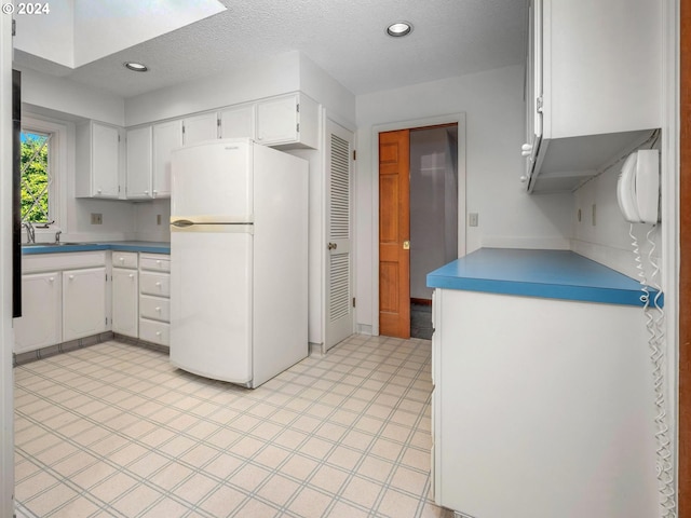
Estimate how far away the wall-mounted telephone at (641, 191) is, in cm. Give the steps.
Opposite edges: (639, 149), (637, 222)
True size across the view: about 19.2 cm
Apparent size = sqrt((639 - 637)^2 + (222 - 149)^2) = 73 px
Focal length: about 350 px
Depth = focal length * true size / apparent size = 350 * 19.2 / 73 = 92.1 cm
